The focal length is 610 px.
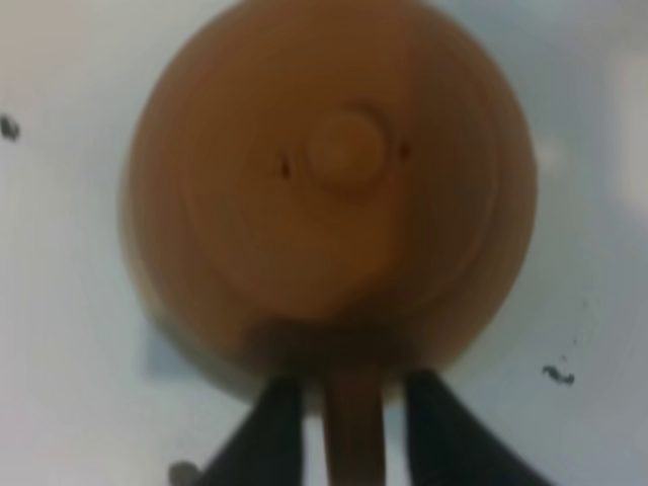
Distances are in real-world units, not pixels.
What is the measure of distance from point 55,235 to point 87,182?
17 millimetres

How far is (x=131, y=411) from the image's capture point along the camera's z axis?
17.0 centimetres

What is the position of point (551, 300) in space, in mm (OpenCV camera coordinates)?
(67, 16, 179)

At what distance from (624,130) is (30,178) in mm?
174

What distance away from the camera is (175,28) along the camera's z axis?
0.179m

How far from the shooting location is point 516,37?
7.26 inches

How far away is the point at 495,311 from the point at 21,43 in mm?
154

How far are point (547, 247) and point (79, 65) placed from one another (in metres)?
0.145

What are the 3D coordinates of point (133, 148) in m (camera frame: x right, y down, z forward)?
(-0.053, -0.027, 0.172)

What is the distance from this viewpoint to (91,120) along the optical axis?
176 mm

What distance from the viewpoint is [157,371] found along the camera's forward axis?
0.562 ft

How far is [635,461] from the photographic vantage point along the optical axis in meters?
0.177

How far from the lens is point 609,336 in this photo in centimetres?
17.9

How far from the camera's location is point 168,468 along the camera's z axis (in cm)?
16.9

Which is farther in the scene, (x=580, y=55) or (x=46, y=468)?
(x=580, y=55)

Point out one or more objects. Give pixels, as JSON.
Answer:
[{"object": "teapot", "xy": [334, 193]}, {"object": "loop handle", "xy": [354, 426]}]
